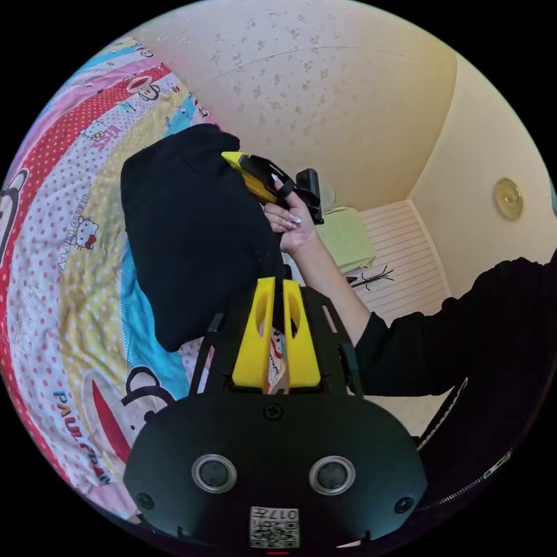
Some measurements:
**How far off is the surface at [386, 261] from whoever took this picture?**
Approximately 2.38 m

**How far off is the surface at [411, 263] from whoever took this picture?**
Approximately 2.26 m

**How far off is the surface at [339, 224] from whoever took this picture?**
Approximately 2.32 m

